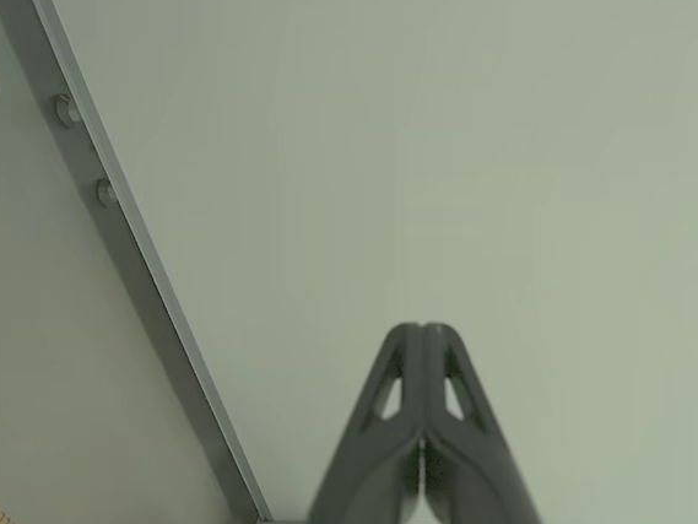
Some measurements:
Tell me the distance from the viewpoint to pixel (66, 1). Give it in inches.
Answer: 23.9
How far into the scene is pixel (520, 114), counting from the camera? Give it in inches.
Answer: 21.9
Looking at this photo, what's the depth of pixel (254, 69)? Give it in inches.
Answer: 23.5
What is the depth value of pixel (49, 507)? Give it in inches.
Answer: 24.6
